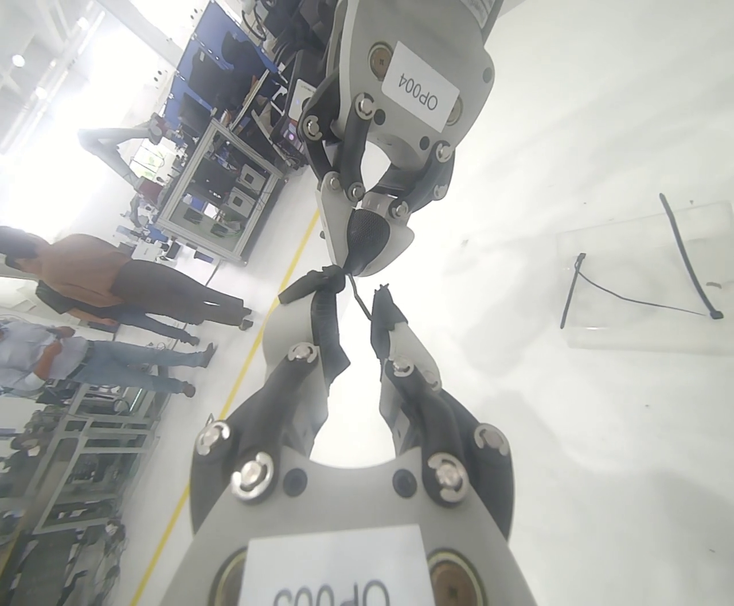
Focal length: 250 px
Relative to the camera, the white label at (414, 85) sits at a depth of 0.11 meters.
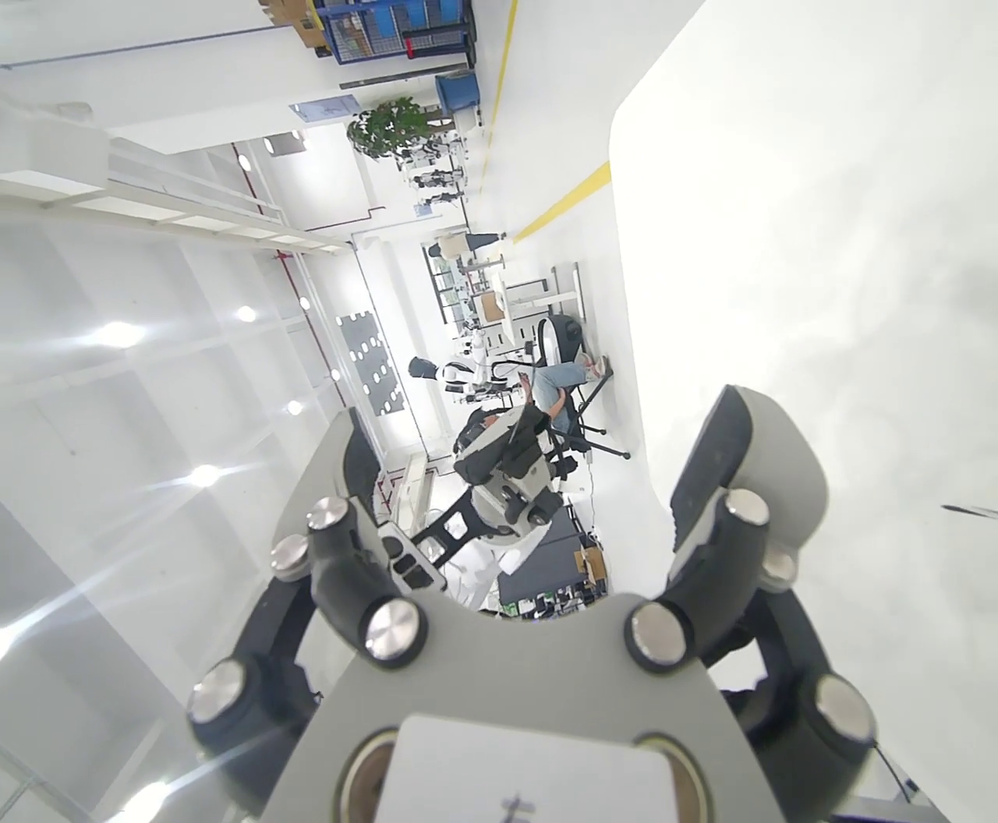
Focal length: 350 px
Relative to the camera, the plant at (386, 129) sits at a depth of 4.51 meters.
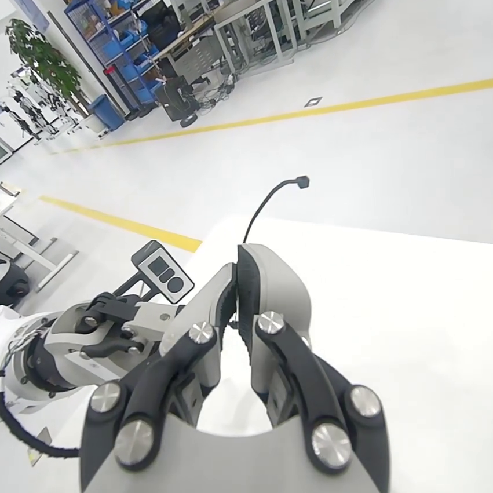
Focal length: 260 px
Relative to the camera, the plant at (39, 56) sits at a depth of 3.94 meters.
